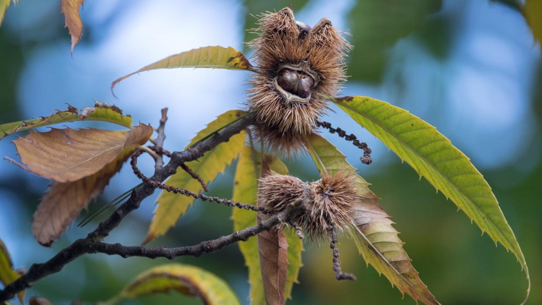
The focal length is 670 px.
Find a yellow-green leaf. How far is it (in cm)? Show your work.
Pixel: (435, 165)
Endpoints: (347, 96), (529, 280)
Apparent size = √((529 - 347)² + (280 - 96)²) = 259 px
True size ≈ 16.0 cm
Distance = focal length × true size / apparent size = 670 × 16.0 / 259 = 41.4 cm
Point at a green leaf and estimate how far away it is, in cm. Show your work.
Pixel: (199, 60)
Endpoints: (111, 83), (243, 55)
Apparent size = √((243 - 111)² + (83 - 55)²) = 135 px
True size ≈ 8.5 cm
Distance = focal length × true size / apparent size = 670 × 8.5 / 135 = 42.2 cm
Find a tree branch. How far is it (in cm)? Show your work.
Pixel: (204, 245)
Endpoints: (87, 251), (308, 202)
Apparent size = √((308 - 87)² + (251 - 202)²) = 226 px
True size ≈ 12.9 cm
Distance = focal length × true size / apparent size = 670 × 12.9 / 226 = 38.2 cm
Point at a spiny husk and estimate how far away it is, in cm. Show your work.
Pixel: (293, 52)
Endpoints: (278, 150), (291, 9)
Apparent size = √((291 - 278)² + (150 - 9)²) = 142 px
True size ≈ 9.3 cm
Distance = focal length × true size / apparent size = 670 × 9.3 / 142 = 43.9 cm
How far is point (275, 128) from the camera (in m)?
0.45
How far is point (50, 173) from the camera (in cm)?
35.6
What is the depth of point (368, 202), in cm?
42.6
